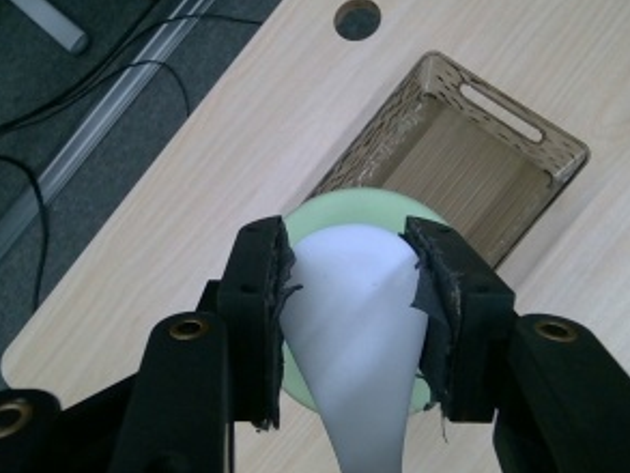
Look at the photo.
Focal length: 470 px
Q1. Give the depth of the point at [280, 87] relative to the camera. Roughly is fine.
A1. 49cm.

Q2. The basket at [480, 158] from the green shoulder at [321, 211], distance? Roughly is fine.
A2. 34cm.

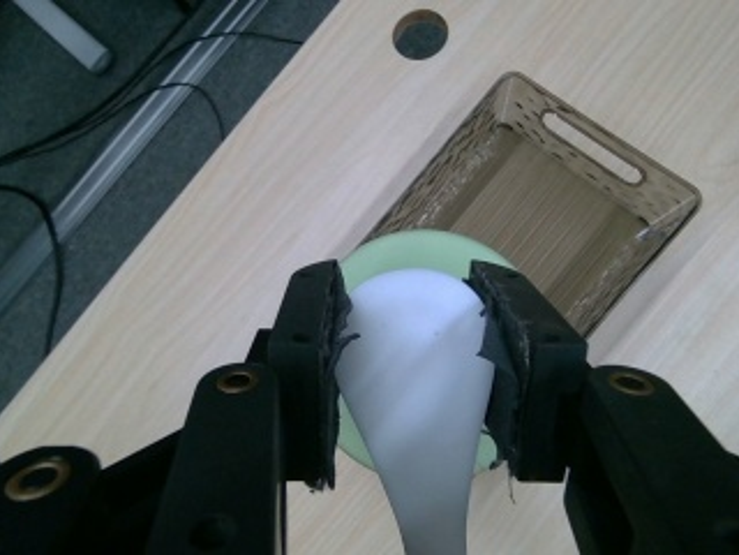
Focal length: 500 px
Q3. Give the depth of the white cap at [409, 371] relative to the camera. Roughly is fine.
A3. 9cm.

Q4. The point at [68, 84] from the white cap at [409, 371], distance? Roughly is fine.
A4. 147cm.

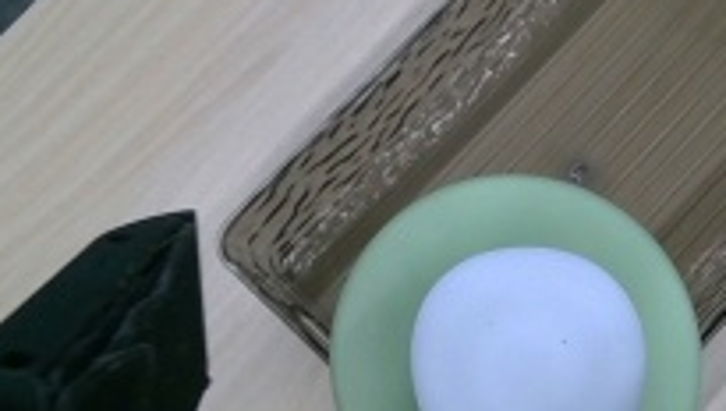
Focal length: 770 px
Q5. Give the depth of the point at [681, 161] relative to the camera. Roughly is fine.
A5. 34cm.

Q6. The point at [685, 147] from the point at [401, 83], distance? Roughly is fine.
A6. 14cm.

